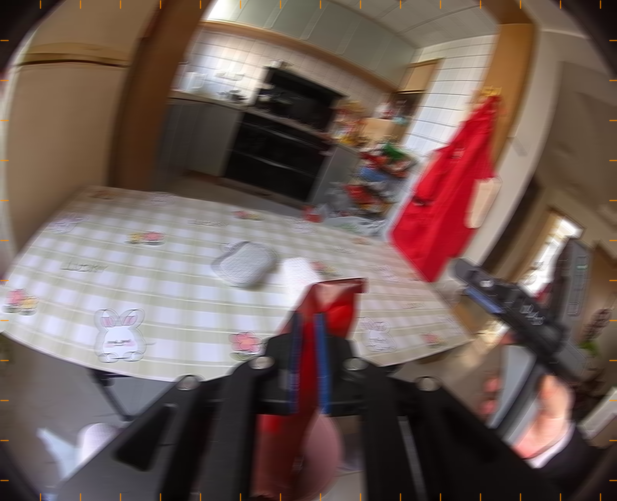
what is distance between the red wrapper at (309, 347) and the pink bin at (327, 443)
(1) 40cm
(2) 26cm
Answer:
(1) 40cm
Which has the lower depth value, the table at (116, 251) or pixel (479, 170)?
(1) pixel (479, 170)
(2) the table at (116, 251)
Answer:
(2) the table at (116, 251)
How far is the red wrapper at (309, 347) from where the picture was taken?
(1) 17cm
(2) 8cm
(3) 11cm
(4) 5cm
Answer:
(3) 11cm
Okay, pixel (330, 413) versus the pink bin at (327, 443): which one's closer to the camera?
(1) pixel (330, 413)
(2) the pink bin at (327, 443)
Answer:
(1) pixel (330, 413)
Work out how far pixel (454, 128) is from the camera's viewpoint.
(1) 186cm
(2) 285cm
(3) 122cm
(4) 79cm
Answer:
(3) 122cm
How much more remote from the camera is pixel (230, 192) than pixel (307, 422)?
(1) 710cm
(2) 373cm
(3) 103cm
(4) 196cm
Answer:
(4) 196cm
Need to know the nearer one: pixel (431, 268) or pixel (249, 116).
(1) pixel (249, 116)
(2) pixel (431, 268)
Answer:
(2) pixel (431, 268)
